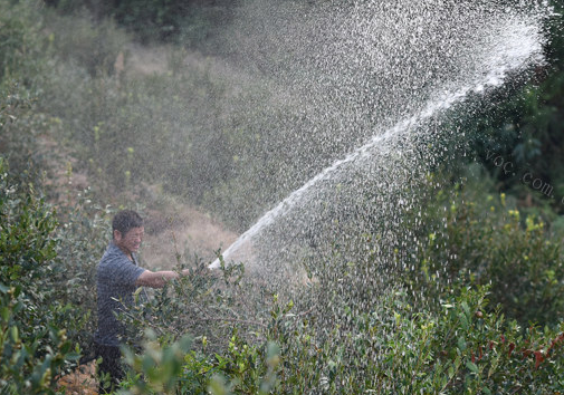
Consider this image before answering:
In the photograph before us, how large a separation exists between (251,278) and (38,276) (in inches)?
185

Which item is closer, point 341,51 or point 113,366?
point 113,366

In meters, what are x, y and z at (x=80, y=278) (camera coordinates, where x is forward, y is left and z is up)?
(12.99, 1.38, -0.56)

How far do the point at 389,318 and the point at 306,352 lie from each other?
2.01m

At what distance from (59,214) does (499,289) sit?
12.7 feet

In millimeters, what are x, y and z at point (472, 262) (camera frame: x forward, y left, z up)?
(16415, -1650, -565)

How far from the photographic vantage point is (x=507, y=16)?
77.3 ft

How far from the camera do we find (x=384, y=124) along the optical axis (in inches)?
810

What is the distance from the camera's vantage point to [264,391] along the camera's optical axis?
174 inches

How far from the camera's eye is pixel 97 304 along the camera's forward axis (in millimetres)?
12037

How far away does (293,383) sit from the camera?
30.2 feet

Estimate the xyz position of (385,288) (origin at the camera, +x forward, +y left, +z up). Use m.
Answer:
(14.38, -0.79, -0.69)

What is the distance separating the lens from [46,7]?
3600cm

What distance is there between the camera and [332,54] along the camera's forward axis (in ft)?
80.9

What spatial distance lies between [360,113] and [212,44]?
10.8 m

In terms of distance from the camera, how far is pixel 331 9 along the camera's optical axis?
2657 cm

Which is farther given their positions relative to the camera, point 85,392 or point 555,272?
point 555,272

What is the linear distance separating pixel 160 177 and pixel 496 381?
13.4 meters

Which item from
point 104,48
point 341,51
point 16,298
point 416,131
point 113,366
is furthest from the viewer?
point 104,48

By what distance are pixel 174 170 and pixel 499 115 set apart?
4187 mm

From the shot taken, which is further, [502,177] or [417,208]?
[502,177]

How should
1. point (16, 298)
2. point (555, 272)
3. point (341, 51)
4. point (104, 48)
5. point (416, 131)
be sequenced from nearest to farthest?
point (16, 298) < point (555, 272) < point (416, 131) < point (341, 51) < point (104, 48)

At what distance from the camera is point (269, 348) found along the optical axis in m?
4.44
